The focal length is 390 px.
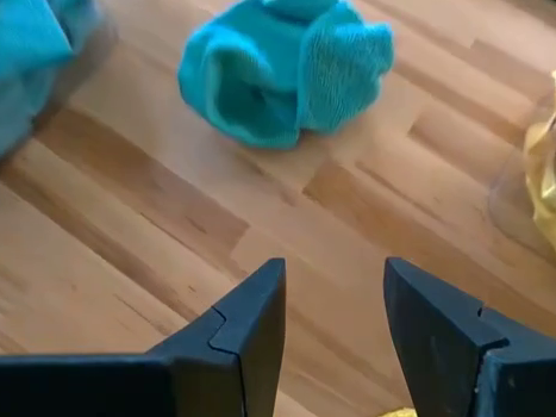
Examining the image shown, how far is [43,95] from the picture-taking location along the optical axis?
0.32 m

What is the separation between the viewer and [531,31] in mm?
328

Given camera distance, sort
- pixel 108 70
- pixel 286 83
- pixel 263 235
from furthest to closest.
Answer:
pixel 108 70
pixel 263 235
pixel 286 83

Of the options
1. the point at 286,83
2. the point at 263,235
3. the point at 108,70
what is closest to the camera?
the point at 286,83

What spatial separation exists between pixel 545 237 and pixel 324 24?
227 millimetres

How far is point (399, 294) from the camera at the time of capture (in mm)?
91

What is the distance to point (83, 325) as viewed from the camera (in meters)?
0.31

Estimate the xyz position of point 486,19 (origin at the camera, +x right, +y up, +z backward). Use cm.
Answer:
(18.8, 17.0, -33.3)

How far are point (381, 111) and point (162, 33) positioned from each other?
0.678 feet

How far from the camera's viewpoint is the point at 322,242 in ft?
1.01

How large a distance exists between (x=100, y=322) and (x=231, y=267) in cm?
11.0

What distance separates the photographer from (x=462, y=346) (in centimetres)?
6.2

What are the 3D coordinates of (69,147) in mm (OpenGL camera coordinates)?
(-176, 52, -336)

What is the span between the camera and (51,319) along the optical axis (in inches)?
12.24

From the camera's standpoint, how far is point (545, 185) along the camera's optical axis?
25.2cm

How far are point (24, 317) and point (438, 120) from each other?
14.62 inches

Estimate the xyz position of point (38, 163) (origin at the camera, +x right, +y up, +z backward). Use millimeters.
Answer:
(-201, 38, -335)

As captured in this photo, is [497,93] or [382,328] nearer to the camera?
[382,328]

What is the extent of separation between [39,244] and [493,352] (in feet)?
1.14

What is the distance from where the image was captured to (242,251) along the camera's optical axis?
1.021ft

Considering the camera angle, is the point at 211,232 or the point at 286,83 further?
the point at 211,232

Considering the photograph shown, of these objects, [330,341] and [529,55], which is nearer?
[330,341]

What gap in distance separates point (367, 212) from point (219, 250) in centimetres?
12.3
